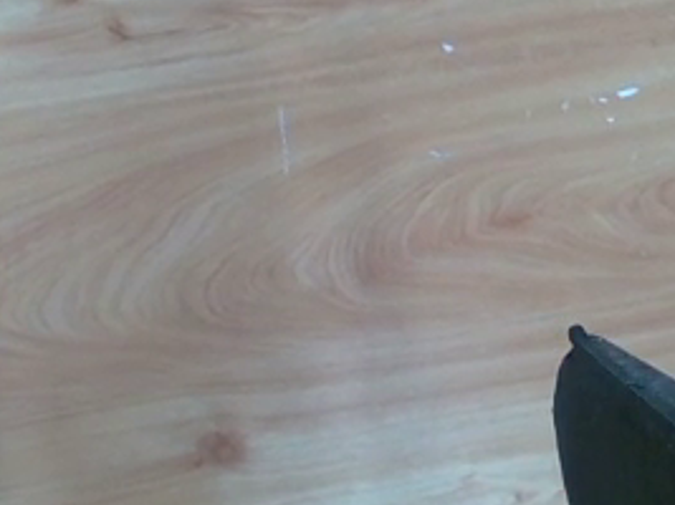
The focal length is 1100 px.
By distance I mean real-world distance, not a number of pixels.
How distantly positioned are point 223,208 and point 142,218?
0.088 ft

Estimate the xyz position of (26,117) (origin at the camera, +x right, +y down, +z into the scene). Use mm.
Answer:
(-101, -44, 345)

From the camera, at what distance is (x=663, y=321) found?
0.39 meters

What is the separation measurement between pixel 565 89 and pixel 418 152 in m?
0.06

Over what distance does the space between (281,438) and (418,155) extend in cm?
10.8

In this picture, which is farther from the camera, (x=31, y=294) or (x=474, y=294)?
(x=474, y=294)

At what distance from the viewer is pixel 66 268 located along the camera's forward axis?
1.116 ft

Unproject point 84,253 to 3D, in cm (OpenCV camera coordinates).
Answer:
(-8.1, 0.0, 34.3)

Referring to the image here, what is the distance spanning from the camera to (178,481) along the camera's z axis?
33.8 cm

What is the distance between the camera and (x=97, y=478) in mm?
331

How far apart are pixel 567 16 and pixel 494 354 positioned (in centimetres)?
13.0

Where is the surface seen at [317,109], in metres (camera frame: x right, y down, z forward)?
(-0.008, -0.049, 0.373)

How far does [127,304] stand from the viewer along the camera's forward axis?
1.127ft

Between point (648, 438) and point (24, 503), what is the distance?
249 mm

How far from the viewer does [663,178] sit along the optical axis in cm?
40.5

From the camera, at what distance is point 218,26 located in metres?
0.37

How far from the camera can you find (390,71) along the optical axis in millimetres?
383

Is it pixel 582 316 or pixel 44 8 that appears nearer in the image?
pixel 44 8

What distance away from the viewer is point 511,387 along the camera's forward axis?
374 mm

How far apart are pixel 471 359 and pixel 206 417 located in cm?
9.2

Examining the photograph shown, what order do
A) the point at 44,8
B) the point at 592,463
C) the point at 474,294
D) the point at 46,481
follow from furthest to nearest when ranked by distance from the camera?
1. the point at 474,294
2. the point at 44,8
3. the point at 46,481
4. the point at 592,463

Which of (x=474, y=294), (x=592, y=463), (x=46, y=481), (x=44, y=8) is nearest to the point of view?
(x=592, y=463)

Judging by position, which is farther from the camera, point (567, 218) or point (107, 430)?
point (567, 218)
